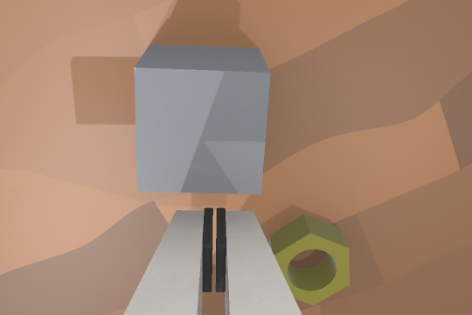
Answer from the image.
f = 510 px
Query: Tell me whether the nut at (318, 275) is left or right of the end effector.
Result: My answer: right.
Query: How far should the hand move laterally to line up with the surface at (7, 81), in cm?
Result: Best guess: 5cm left.
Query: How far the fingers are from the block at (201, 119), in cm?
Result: About 3cm.
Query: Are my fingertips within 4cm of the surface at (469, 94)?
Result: no
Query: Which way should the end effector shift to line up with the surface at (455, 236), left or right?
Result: That's right.
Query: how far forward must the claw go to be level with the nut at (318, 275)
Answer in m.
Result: Approximately 0.01m.
